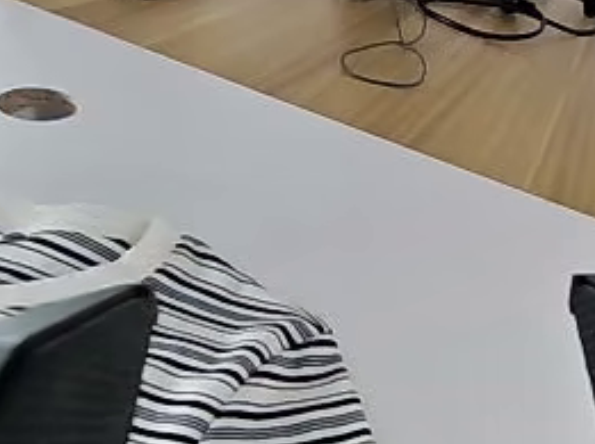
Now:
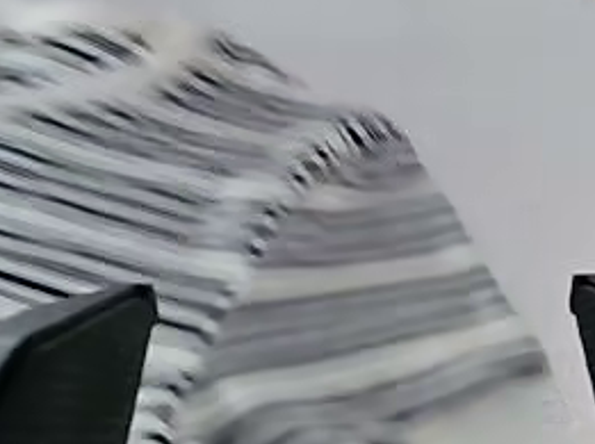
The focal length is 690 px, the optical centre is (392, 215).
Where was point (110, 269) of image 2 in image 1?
out of view
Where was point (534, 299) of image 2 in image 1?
out of view
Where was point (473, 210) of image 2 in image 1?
[380, 403]
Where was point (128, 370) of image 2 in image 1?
on the gripper
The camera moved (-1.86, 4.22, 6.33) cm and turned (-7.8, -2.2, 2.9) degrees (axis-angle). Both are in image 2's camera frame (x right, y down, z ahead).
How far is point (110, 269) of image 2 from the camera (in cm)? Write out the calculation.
Match in image 1: out of view, so can't triangulate
Estimated depth: about 20.1 cm
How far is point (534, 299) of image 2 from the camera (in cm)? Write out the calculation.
Match in image 1: out of view, so can't triangulate
Estimated depth: about 22.1 cm
